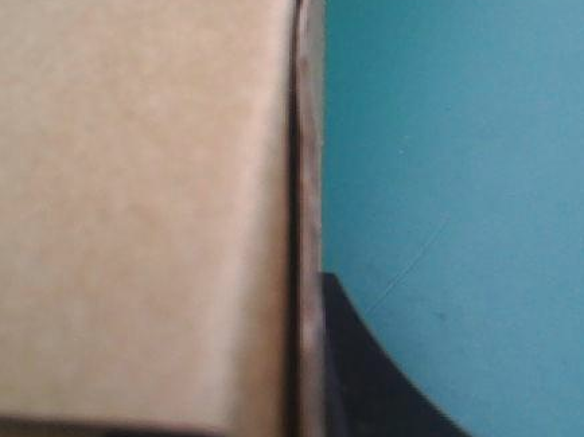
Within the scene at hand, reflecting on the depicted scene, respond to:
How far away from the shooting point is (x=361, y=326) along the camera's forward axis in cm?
10.2

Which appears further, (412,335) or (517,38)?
(517,38)

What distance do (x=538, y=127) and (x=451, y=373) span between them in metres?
0.102

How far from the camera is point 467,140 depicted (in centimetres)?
26.8

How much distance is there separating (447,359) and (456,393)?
11mm

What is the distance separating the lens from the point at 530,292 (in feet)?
0.791

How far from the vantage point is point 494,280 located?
0.245 metres

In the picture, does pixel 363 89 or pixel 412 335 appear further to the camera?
pixel 363 89

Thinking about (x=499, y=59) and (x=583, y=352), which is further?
(x=499, y=59)

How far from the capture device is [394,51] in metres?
0.291

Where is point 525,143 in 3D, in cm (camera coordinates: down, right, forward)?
(-3.0, 9.2, 26.3)

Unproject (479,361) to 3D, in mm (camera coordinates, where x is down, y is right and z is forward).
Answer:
(48, 64, 236)

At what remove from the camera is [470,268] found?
0.815ft

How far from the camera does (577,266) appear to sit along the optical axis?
0.241m

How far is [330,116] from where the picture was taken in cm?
28.5

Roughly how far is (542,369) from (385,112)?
4.53 inches

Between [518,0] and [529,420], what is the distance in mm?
174

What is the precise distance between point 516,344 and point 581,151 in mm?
80

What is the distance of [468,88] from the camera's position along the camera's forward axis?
27.7 cm

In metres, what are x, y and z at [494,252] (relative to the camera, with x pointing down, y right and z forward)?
(0.012, 0.074, 0.249)

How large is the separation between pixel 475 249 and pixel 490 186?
26mm
